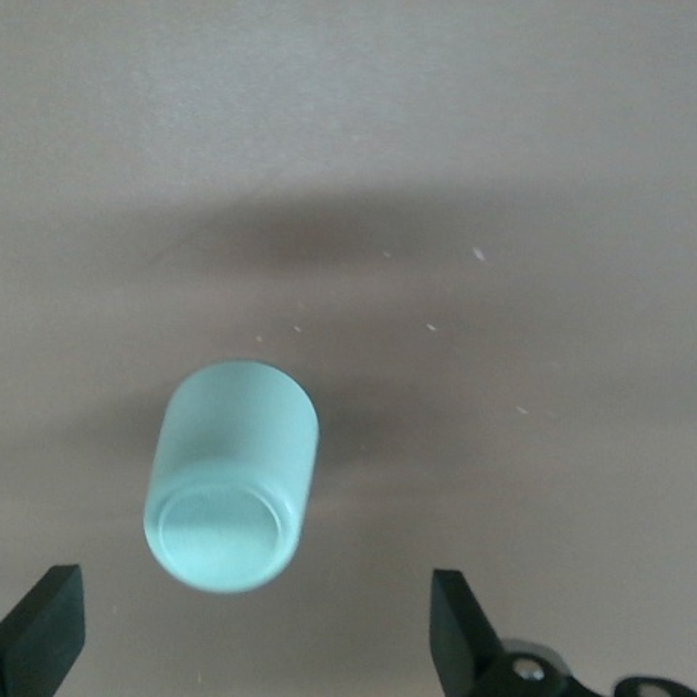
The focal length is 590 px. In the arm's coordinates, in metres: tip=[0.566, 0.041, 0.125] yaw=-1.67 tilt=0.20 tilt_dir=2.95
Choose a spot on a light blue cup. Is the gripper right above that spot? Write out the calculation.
Light blue cup: at (240, 433)
Spot straight below the gripper: (272, 502)
Offset right in the picture ≈ -0.014 m
Offset up in the picture ≈ 0.015 m
Picture right, in the arm's axes = (cos(yaw), sin(yaw)) = (cos(-1.67), sin(-1.67)) = (-0.099, -0.995)
Picture up, in the arm's axes = (-sin(yaw), cos(yaw)) = (0.995, -0.099)
Move = offset right · picture right + offset up · picture up = -0.014 · (-0.099, -0.995) + 0.015 · (0.995, -0.099) = (0.016, 0.012) m
New position = tip + move = (0.566, 0.041) + (0.016, 0.012) = (0.582, 0.053) m
Length of the move = √(0.016² + 0.012²) = 0.02000 m
Lined up (within 0.02 m)? 0.02000 ≥ 0.02, so no
